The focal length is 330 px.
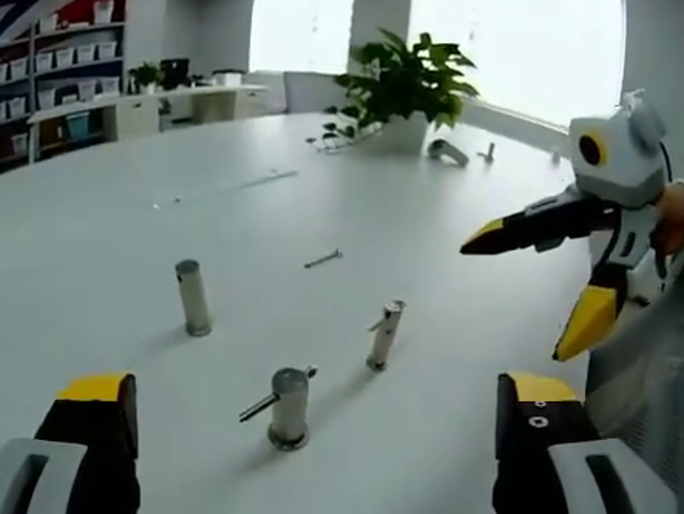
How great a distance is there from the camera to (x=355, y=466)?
0.18 meters

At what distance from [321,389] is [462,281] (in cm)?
22.3

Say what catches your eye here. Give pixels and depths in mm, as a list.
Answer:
- potted plant (405, 90): 796 mm
- loose cotter pin (321, 260): 370 mm

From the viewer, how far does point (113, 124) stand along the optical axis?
2143mm

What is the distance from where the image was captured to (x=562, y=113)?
69.79 inches

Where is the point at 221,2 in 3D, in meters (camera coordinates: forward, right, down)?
(3.631, -1.771, -3.919)

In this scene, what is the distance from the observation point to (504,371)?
25.5cm

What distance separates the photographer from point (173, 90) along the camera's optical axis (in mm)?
2578

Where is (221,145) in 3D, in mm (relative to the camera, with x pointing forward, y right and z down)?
(760, -306, -284)

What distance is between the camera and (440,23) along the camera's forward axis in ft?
6.75

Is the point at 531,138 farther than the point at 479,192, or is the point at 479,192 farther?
the point at 531,138

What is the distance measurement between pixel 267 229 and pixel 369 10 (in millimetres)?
2930

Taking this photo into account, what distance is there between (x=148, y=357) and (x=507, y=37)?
269.6cm

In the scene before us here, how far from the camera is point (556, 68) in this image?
1655mm

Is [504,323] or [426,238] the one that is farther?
[426,238]

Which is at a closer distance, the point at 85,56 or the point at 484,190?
the point at 484,190

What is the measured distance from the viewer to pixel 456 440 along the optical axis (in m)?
0.20

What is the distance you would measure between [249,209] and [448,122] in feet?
2.66
